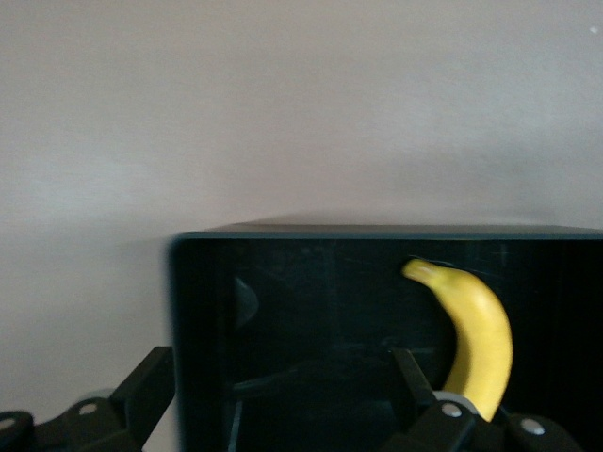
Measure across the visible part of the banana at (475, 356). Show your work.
Real size ≈ 12.4 cm
Opposite edges: (444, 267), (495, 411)
Size in the image = √((495 − 444)² + (411 − 267)²) = 153 px
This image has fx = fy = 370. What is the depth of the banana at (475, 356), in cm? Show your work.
Distance from the camera = focal length × real size ÷ size in the image = 370 × 12.4 ÷ 153 = 30.0 cm
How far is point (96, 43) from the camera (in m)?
0.285
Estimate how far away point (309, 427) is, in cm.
33.6
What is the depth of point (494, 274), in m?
0.316
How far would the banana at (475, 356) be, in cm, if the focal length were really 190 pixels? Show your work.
Distance from the camera = focal length × real size ÷ size in the image = 190 × 12.4 ÷ 153 = 15.4 cm
